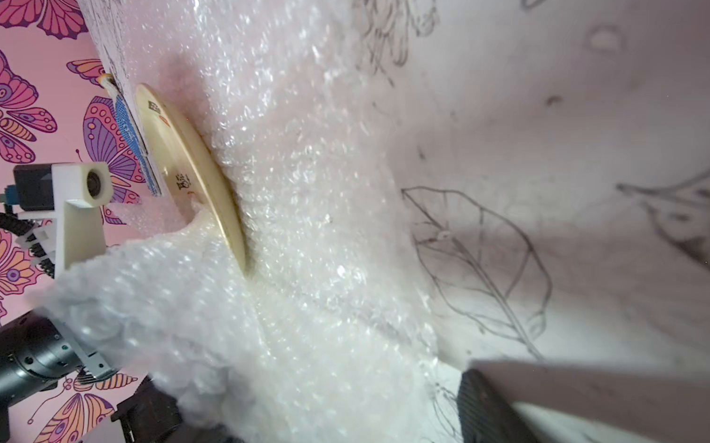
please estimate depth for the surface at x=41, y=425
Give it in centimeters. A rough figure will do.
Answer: roughly 62 centimeters
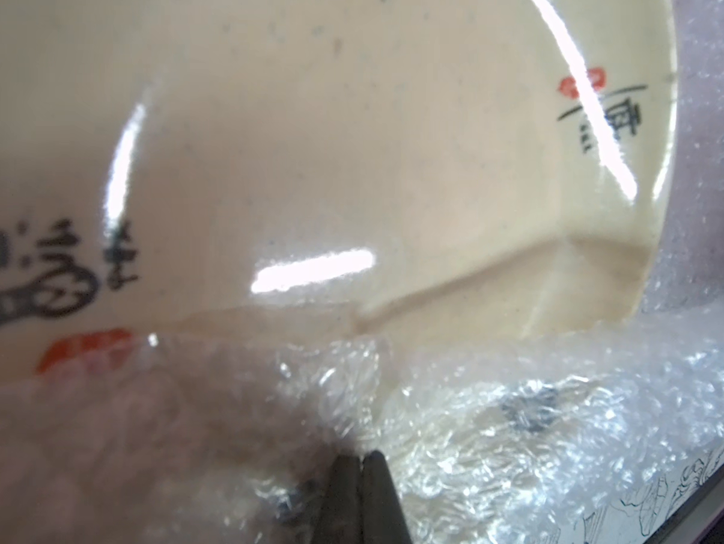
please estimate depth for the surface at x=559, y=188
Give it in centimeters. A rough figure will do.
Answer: roughly 11 centimeters
